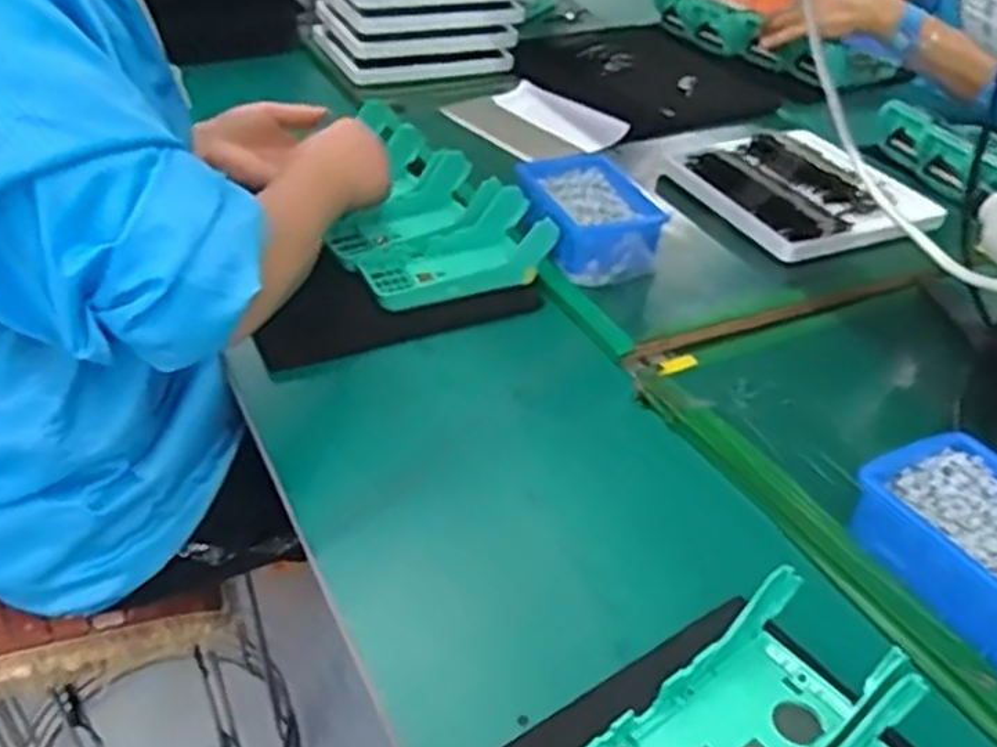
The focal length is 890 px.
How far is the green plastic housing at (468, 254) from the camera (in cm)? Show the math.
Edge pixels: (393, 312), (545, 218)
Real size ~ 16.1 cm
Size in pixels = sqrt((545 - 393)**2 + (312 - 218)**2) = 179 px
Distance from the camera = focal length * real size / size in pixels = 890 * 16.1 / 179 = 80.1 cm
